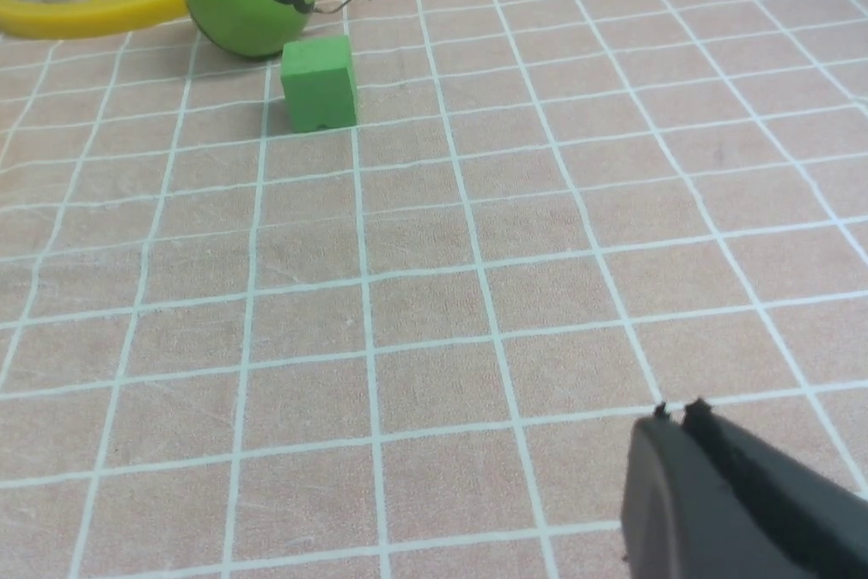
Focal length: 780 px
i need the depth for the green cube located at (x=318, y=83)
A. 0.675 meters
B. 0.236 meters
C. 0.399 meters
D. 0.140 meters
C. 0.399 meters
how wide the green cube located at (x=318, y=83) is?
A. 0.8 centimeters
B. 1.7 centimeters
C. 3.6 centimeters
C. 3.6 centimeters
